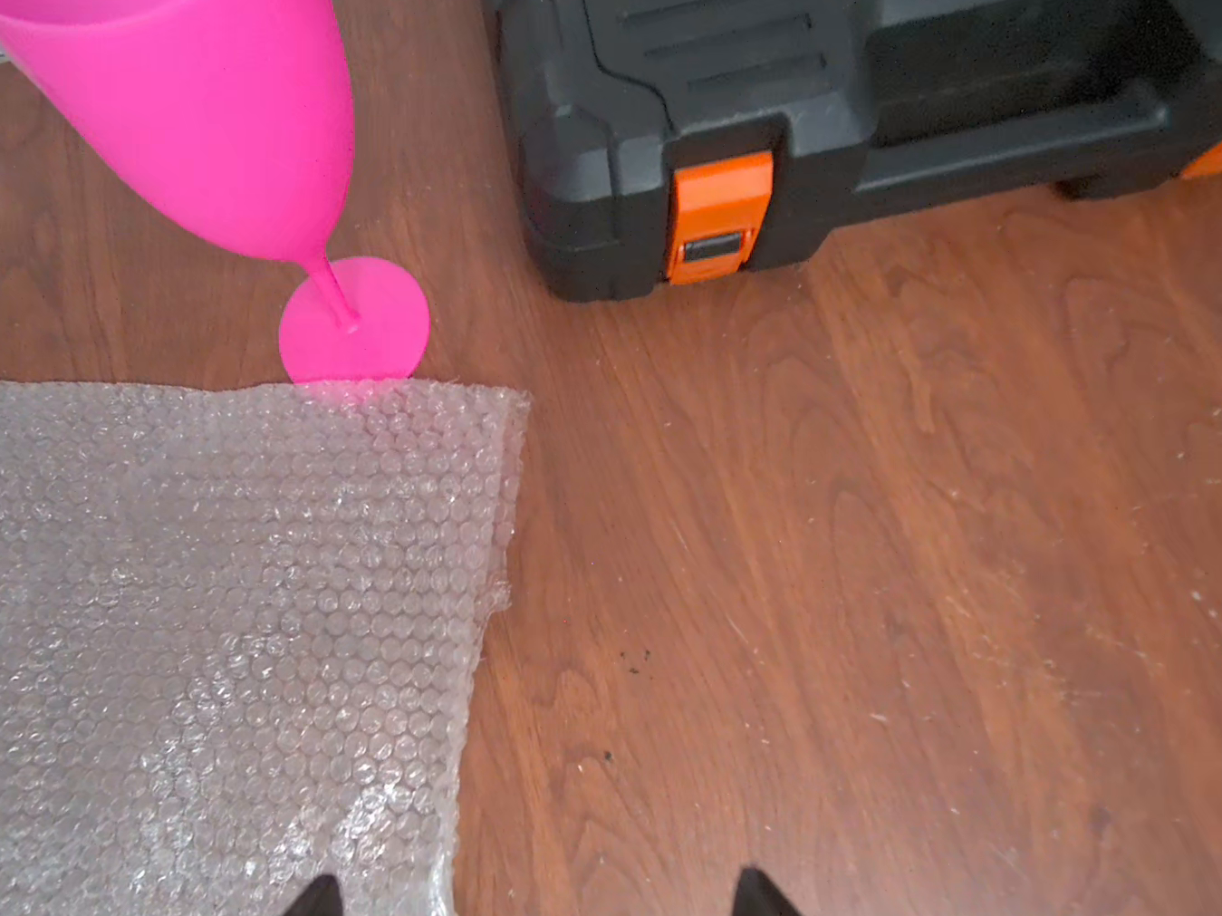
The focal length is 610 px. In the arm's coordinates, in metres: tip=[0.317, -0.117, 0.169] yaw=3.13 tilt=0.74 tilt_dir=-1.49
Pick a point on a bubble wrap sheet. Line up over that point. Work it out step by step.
Bubble wrap sheet: at (94, 689)
Going straight down, the gripper lands at: (578, 783)
Error right in the image ~ -0.208 m
Error up in the image ~ 0.036 m
Image right, in the arm's axes = (cos(yaw), sin(yaw)) = (cos(3.13), sin(3.13)) = (-1.000, 0.012)
Image up, in the arm's axes = (-sin(yaw), cos(yaw)) = (-0.012, -1.000)
Move = error right * image right + error up * image up = -0.208 * (-1.000, 0.012) + 0.036 * (-0.012, -1.000) = (0.208, -0.038) m
Goal = tip + move = (0.317, -0.117) + (0.208, -0.038) = (0.525, -0.155) m
Length of the move = sqrt(0.208**2 + (-0.038)**2) = 0.211 m
Lined up before moving (within 0.02 m)? 0.211 >= 0.02, so no
